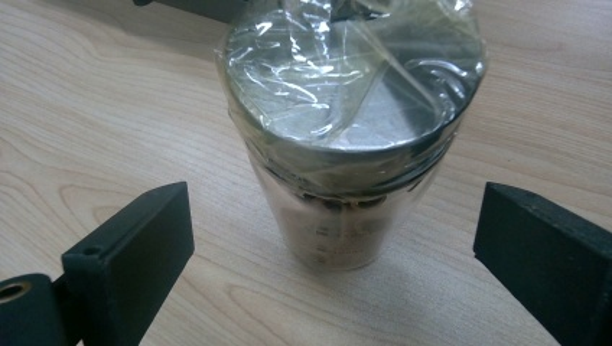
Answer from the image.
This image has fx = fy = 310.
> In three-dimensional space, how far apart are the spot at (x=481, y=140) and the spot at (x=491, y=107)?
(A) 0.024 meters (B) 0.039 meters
(A)
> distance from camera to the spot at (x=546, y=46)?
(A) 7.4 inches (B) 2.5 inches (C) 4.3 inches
(A)
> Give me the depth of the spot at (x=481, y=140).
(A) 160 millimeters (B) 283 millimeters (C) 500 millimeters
(A)
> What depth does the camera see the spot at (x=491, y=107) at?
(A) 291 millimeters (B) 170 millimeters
(B)
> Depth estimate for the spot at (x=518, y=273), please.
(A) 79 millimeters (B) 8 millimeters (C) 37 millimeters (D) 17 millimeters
(A)
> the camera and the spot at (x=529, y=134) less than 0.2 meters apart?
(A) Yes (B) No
(A)
